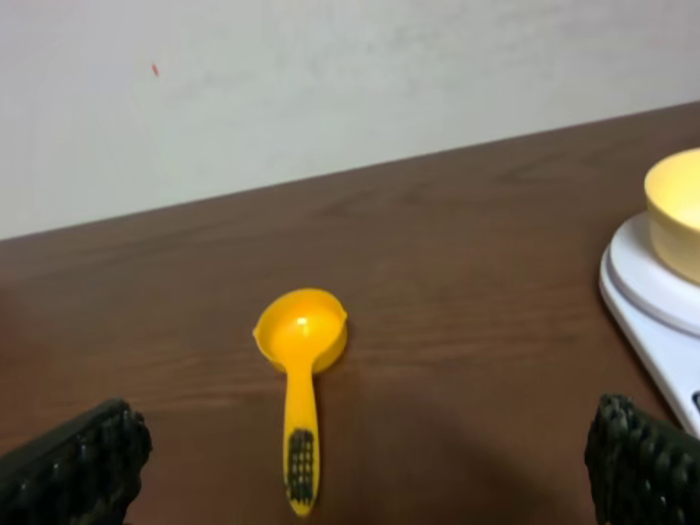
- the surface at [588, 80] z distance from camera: 56cm.
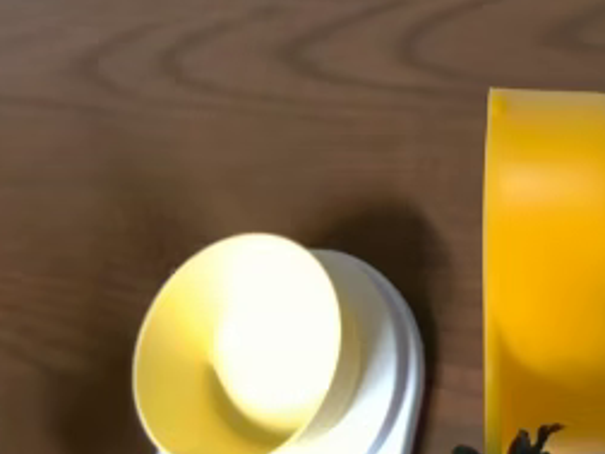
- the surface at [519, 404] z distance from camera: 10cm.
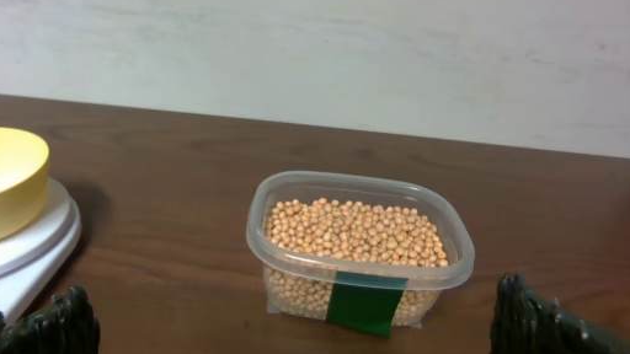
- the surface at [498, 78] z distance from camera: 61cm.
